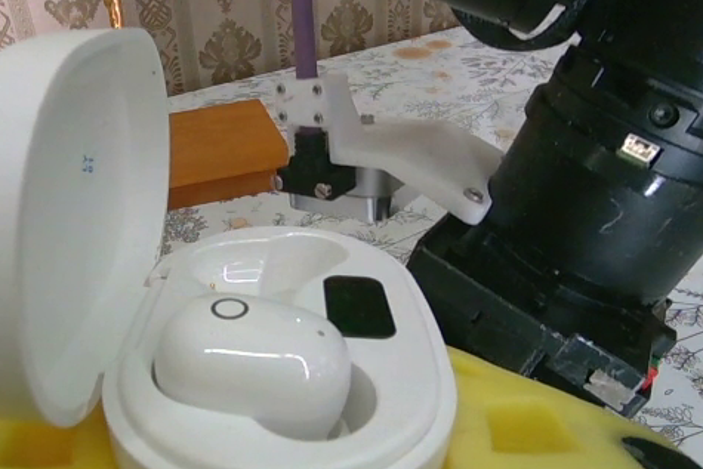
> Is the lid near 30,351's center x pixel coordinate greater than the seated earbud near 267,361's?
No.
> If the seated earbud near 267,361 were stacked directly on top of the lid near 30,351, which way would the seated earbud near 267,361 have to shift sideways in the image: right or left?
Left.
